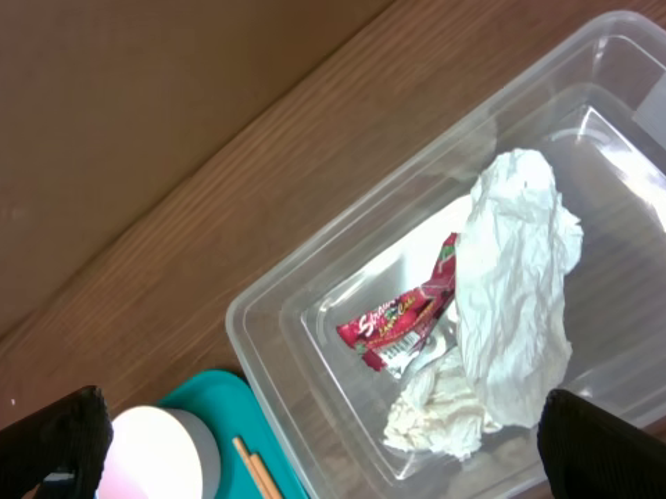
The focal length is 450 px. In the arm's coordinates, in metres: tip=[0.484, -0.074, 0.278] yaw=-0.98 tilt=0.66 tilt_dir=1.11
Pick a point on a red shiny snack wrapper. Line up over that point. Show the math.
Red shiny snack wrapper: pixel (386, 333)
Going straight down, the gripper lands at: (450, 337)
Error right in the image ≈ -0.042 m
Error up in the image ≈ 0.003 m
Image right, in the arm's axes = (cos(yaw), sin(yaw)) = (cos(-0.98), sin(-0.98)) = (0.557, -0.830)
Image up, in the arm's axes = (-sin(yaw), cos(yaw)) = (0.830, 0.557)
Move = error right · image right + error up · image up = -0.042 · (0.557, -0.830) + 0.003 · (0.830, 0.557) = (-0.021, 0.037) m
New position = tip + move = (0.484, -0.074) + (-0.021, 0.037) = (0.463, -0.037) m
Distance to move = √((-0.021)² + 0.037²) = 0.043 m
Lined up to begin with (within 0.02 m)? 0.043 ≥ 0.02, so no
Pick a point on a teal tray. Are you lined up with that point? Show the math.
Teal tray: pixel (217, 397)
Going straight down, the gripper lands at: (450, 337)
Error right in the image ≈ -0.217 m
Error up in the image ≈ -0.064 m
Image right, in the arm's axes = (cos(yaw), sin(yaw)) = (cos(-0.98), sin(-0.98)) = (0.557, -0.830)
Image up, in the arm's axes = (-sin(yaw), cos(yaw)) = (0.830, 0.557)
Move = error right · image right + error up · image up = -0.217 · (0.557, -0.830) + (-0.064) · (0.830, 0.557) = (-0.174, 0.144) m
New position = tip + move = (0.484, -0.074) + (-0.174, 0.144) = (0.310, 0.070) m
Distance to move = √((-0.174)² + 0.144²) = 0.226 m
Lined up (within 0.02 m)? 0.226 ≥ 0.02, so no
